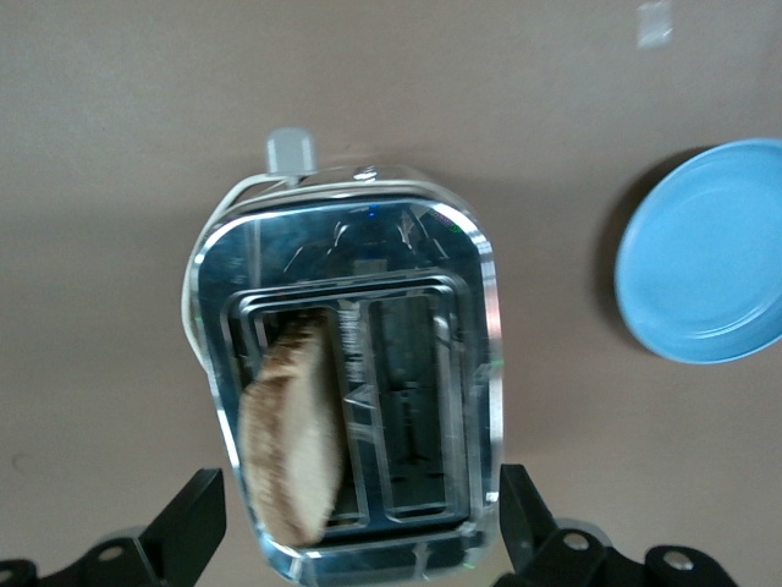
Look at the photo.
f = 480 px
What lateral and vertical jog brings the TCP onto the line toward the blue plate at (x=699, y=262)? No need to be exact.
Centering the claw on the blue plate means moving it 282 mm to the right and 72 mm up.
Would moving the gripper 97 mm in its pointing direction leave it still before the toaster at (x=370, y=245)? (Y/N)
N.
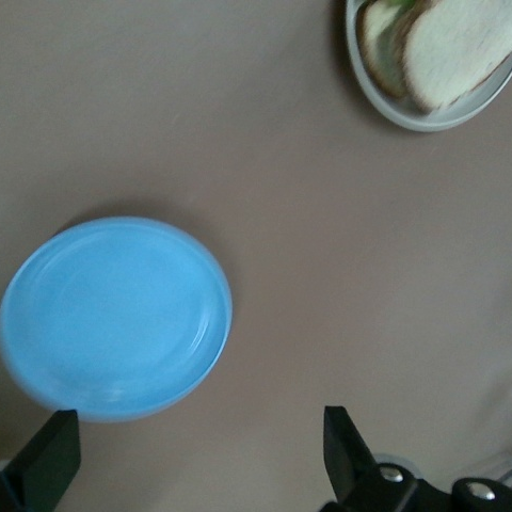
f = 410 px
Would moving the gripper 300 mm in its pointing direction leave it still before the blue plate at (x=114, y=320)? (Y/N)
N.
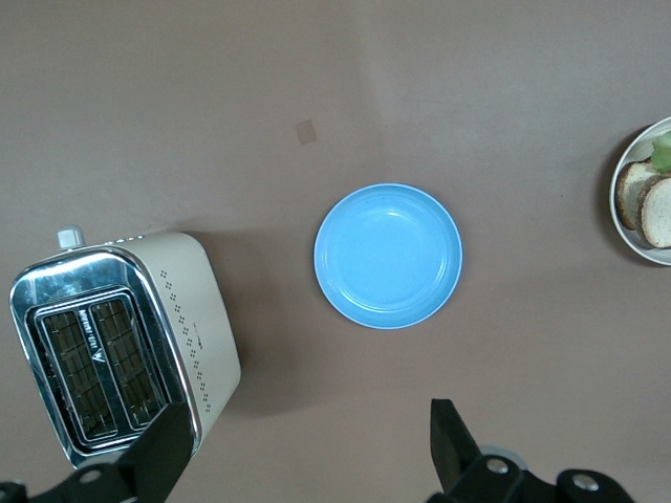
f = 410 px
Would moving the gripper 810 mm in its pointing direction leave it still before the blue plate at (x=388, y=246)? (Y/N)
N.
